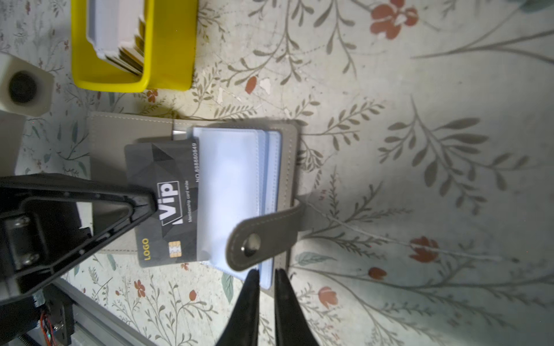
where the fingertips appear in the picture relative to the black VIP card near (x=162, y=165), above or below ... Below
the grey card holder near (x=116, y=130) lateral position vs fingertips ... 108 mm left
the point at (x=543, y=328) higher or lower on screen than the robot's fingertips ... Lower
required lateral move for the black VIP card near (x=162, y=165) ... Left
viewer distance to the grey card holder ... 141 mm
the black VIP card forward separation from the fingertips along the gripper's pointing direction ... 67 mm
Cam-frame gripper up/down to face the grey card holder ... Up
